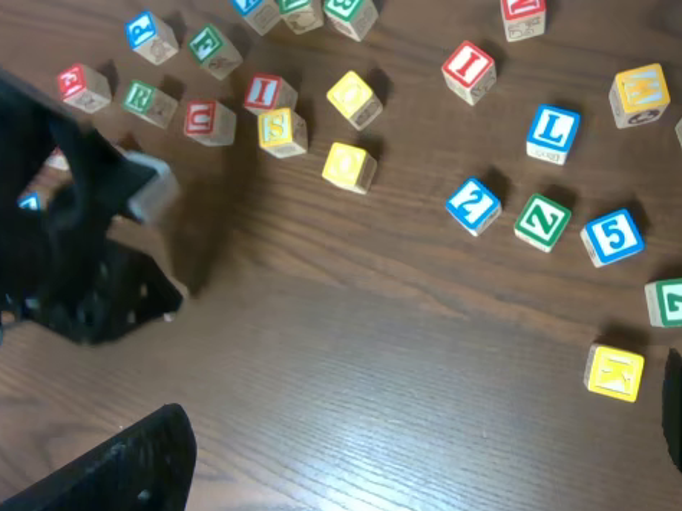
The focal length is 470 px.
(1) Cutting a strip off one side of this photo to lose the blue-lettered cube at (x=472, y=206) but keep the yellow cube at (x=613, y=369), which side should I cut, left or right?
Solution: left
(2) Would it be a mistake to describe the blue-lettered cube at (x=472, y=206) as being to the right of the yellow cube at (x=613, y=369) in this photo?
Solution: yes
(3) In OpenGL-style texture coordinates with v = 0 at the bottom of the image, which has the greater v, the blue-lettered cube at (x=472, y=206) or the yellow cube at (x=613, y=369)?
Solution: the blue-lettered cube
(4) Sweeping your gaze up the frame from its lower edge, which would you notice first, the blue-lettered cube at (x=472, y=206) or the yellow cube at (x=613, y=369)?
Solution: the yellow cube
